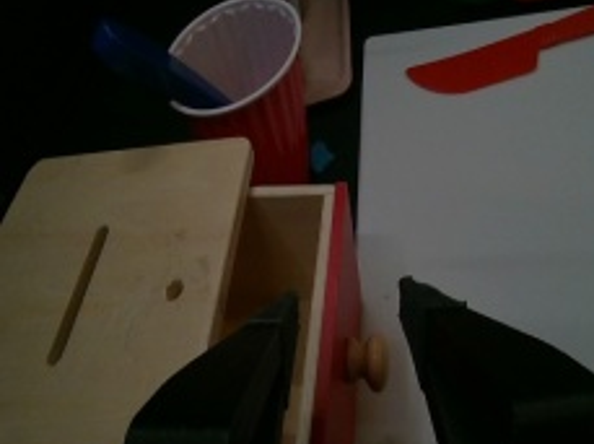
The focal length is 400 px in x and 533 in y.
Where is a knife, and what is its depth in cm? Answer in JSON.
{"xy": [512, 58], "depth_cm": 34.0}
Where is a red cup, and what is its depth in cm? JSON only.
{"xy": [247, 48], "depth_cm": 29.5}
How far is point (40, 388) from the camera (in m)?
0.166
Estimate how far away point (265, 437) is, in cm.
11.2
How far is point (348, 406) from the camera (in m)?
0.205
